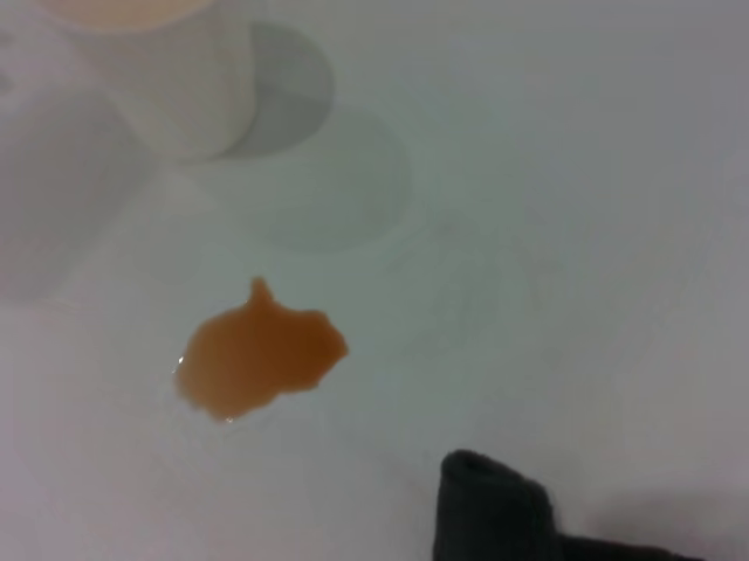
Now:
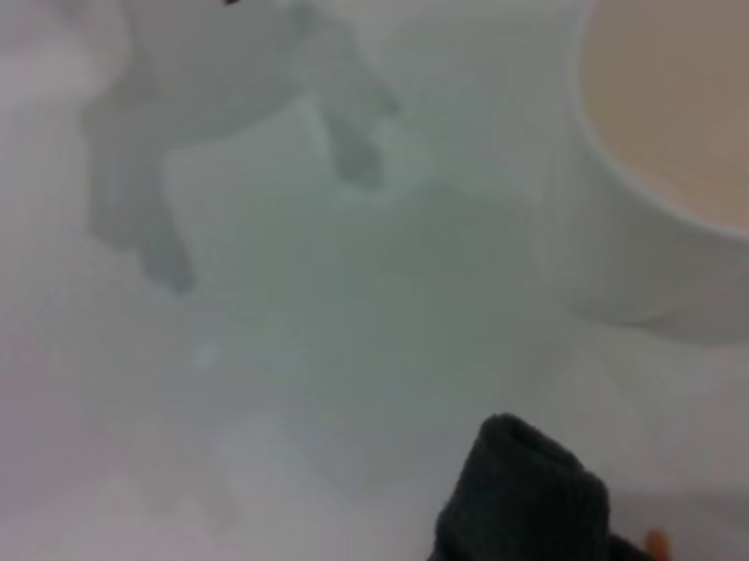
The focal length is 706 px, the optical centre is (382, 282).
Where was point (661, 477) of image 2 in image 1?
[266, 257]
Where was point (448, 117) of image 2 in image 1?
[67, 71]
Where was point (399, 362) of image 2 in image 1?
[59, 246]
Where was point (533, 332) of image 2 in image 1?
[157, 195]
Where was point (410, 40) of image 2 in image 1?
[28, 28]
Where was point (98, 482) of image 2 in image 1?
out of view
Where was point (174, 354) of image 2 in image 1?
out of view
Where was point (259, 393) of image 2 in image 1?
out of view
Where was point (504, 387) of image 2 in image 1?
[142, 237]
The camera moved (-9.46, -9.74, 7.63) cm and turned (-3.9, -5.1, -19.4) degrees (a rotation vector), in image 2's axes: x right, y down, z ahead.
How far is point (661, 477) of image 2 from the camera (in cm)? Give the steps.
Match in image 1: (266, 257)
Lens distortion: small
Corrected for the turn = (266, 257) rotated by (3.9, 5.1, 19.4) degrees = (351, 183)
Parallax in x = 351 − 661 = -310 px
Pixels from centre = 351 − 382 = -31 px
Depth = (focal length × move right − pixels from centre × move ahead) ÷ parallax = (706 × (-9.46) − (-31) × 7.63) ÷ (-310) = (-6678.76 − (-236.53)) ÷ (-310) = -6442.23 ÷ (-310) = 20.8 cm
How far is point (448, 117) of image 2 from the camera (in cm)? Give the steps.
Match in image 1: (67, 71)
Lens distortion: small
Corrected for the turn = (67, 71) rotated by (3.9, 5.1, 19.4) degrees = (225, -57)
Parallax in x = 225 − 448 = -223 px
Pixels from centre = 225 − 382 = -157 px
Depth = (focal length × move right − pixels from centre × move ahead) ÷ parallax = (706 × (-9.46) − (-157) × 7.63) ÷ (-223) = (-6678.76 − (-1197.91)) ÷ (-223) = -5480.85 ÷ (-223) = 24.6 cm
